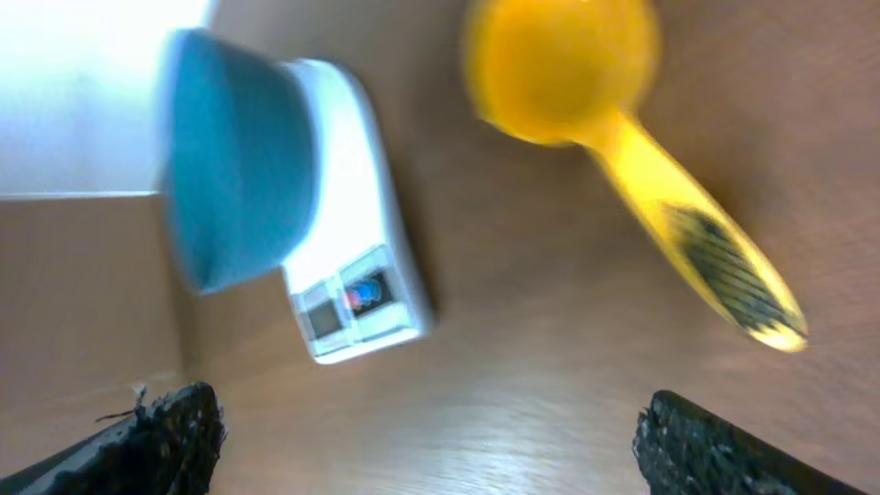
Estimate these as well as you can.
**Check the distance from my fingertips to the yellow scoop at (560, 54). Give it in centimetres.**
14.7 centimetres

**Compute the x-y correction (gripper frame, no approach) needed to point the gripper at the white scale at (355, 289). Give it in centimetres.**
left: 5.7 centimetres and down: 8.3 centimetres

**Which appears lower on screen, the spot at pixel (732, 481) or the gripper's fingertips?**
the spot at pixel (732, 481)

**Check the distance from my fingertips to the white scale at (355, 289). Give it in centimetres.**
21.9 centimetres

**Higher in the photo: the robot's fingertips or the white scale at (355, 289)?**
the white scale at (355, 289)

